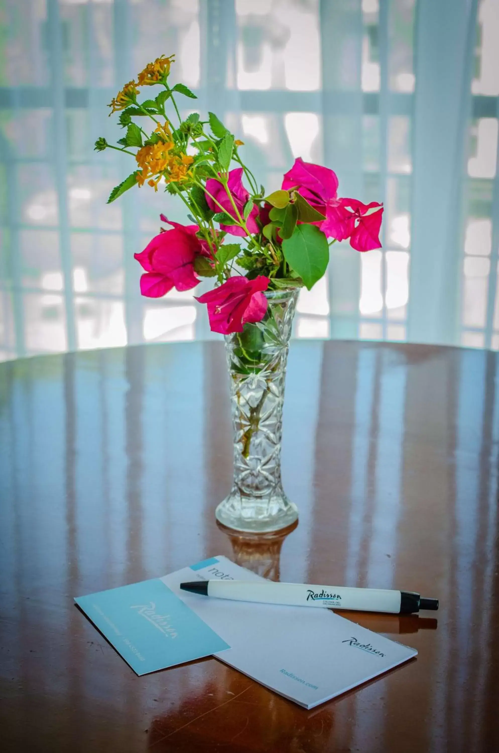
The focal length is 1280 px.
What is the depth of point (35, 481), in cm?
87.6
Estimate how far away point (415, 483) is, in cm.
87.7
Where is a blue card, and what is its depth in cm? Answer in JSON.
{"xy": [150, 626], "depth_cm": 68.7}
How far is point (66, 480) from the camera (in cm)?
88.1
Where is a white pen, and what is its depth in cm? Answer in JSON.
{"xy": [315, 595], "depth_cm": 70.6}
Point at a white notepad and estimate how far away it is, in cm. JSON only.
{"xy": [290, 639], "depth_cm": 67.6}
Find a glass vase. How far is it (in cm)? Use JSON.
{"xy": [258, 419], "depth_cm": 79.2}
